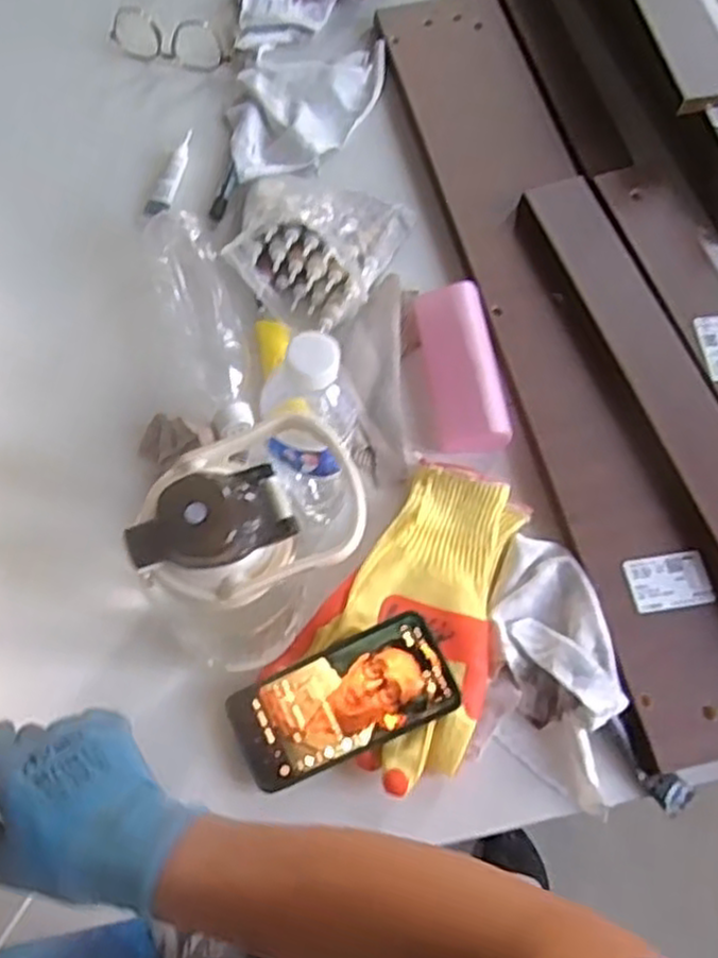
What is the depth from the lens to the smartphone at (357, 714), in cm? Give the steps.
Edges: (240, 748), (443, 656)
Real span across the view ~ 16.0 cm
Span in the image = sqrt((443 - 240)**2 + (748 - 656)**2) = 223 px
Focal length ~ 780 px
Distance from the camera = focal length * real span / span in the image = 780 * 16.0 / 223 = 56.0 cm
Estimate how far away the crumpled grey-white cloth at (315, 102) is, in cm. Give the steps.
Edges: (227, 111), (370, 111)
Real span across the view ~ 14.8 cm
Span in the image = 370 - 227 = 143 px
Distance from the camera = focal length * real span / span in the image = 780 * 14.8 / 143 = 80.7 cm
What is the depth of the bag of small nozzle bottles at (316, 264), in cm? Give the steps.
Edges: (243, 204), (389, 266)
Real span across the view ~ 14.1 cm
Span in the image = sqrt((389 - 243)**2 + (266 - 204)**2) = 159 px
Distance from the camera = focal length * real span / span in the image = 780 * 14.1 / 159 = 69.2 cm
